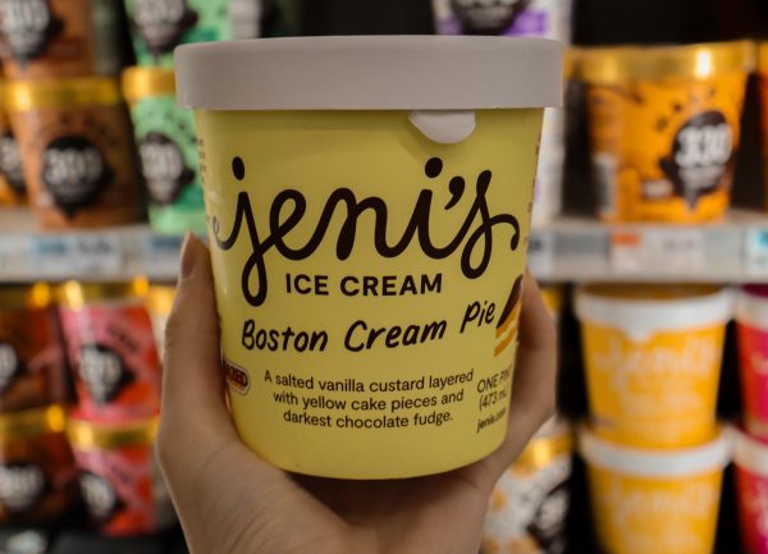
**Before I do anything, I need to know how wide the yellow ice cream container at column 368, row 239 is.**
My estimate is 11.2 cm.

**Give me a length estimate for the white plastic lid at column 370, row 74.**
I'd say 9.4 cm.

